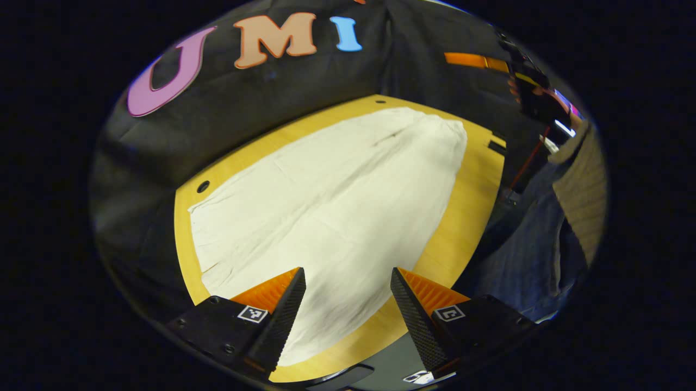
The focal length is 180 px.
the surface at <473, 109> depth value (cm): 63.9
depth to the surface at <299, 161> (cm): 41.8
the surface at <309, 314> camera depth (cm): 19.2
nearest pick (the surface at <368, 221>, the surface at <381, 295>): surface at <381, 295>
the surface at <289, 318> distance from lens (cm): 8.0
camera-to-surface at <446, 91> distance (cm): 64.3
